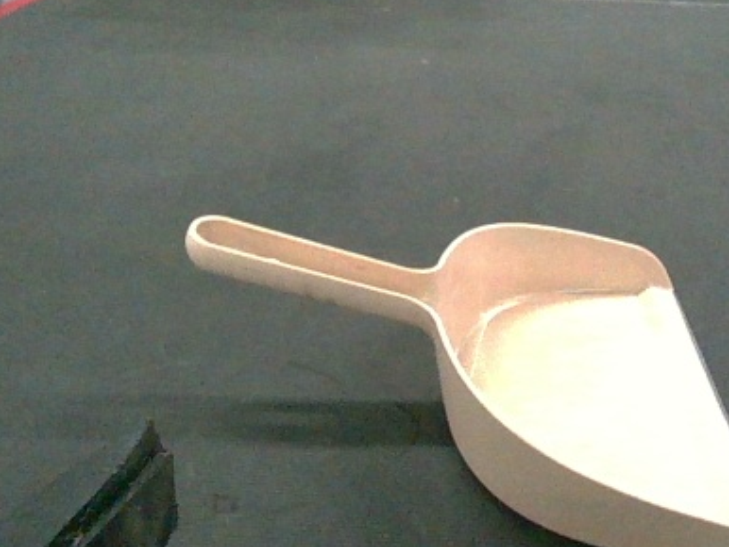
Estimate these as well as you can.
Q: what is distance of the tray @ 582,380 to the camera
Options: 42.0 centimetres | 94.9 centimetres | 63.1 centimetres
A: 42.0 centimetres
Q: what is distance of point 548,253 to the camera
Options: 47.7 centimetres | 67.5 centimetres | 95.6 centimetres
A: 47.7 centimetres
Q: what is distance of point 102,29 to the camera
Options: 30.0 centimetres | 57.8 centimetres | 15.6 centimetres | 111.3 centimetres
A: 111.3 centimetres
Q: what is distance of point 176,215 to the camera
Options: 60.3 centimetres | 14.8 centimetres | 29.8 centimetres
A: 60.3 centimetres
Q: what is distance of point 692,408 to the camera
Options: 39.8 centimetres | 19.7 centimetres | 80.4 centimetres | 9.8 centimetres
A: 39.8 centimetres
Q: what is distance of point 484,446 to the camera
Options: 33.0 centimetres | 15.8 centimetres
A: 33.0 centimetres
